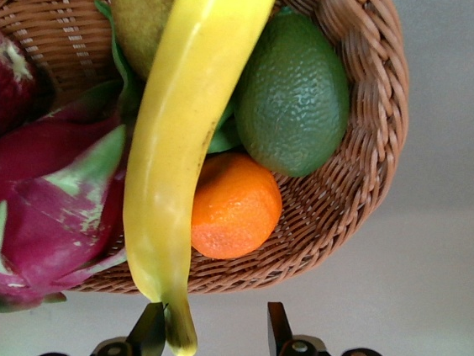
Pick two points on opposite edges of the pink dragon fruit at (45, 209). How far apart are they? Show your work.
True size ~ 11.4 cm
Endpoints: (45, 117), (45, 300)
Size in the image = 300 - 117 = 183 px
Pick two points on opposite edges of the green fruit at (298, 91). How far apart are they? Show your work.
True size ~ 6.9 cm
Endpoints: (262, 164), (325, 39)
Size in the image = sqrt((325 - 262)**2 + (164 - 39)**2) = 140 px
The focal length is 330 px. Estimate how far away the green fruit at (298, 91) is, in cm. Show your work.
Distance from the camera = focal length * true size / size in the image = 330 * 6.9 / 140 = 16.3 cm
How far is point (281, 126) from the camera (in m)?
0.161
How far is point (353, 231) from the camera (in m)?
0.197
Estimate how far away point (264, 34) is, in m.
0.158
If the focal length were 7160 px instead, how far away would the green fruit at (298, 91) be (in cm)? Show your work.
Distance from the camera = focal length * true size / size in the image = 7160 * 6.9 / 140 = 352.9 cm
